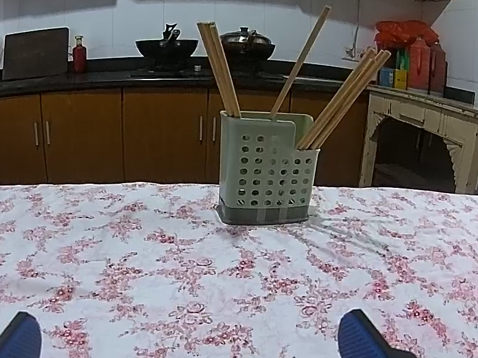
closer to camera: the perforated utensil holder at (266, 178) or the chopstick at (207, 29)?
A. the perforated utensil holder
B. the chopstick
B
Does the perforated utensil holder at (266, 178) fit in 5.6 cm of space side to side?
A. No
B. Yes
A
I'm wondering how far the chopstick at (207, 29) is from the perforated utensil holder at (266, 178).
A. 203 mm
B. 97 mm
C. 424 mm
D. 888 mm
A
